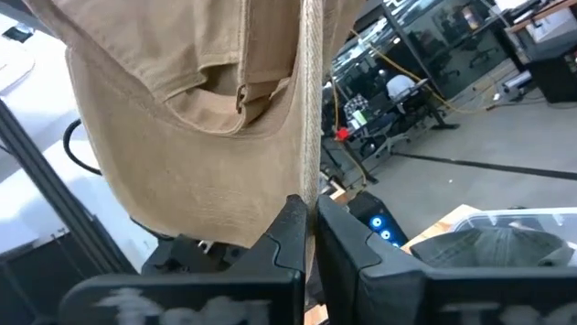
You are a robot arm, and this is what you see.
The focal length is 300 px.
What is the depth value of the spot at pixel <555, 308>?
The distance between the lens and the spot at pixel <555, 308> is 3.5 centimeters.
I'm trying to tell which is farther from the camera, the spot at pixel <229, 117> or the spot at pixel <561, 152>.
Of the spot at pixel <229, 117> and the spot at pixel <561, 152>, the one farther from the camera is the spot at pixel <561, 152>.
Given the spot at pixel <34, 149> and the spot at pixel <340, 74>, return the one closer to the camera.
The spot at pixel <34, 149> and the spot at pixel <340, 74> differ in depth, and the closer of them is the spot at pixel <34, 149>.
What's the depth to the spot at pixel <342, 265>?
The distance between the lens and the spot at pixel <342, 265> is 7.4 centimeters.
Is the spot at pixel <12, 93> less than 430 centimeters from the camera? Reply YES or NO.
YES
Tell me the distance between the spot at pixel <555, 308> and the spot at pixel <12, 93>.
The segment joining the spot at pixel <555, 308> and the spot at pixel <12, 93> has a length of 349.0 centimeters.
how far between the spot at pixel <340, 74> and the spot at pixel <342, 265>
Straight-line distance, the spot at pixel <340, 74> to the spot at pixel <342, 265>: 499.8 centimeters.
